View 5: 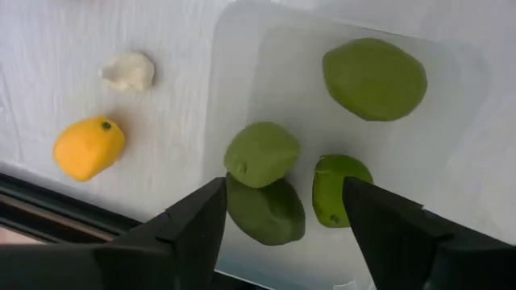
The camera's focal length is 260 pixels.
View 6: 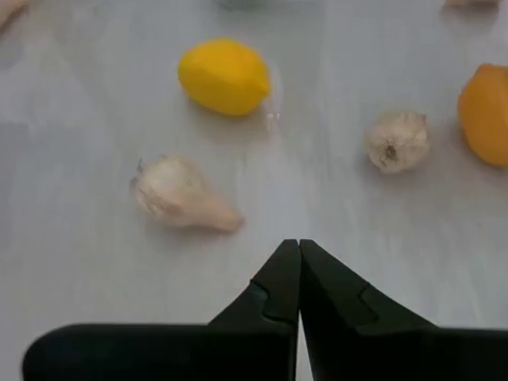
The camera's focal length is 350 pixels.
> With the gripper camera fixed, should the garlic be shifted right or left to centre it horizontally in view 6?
right
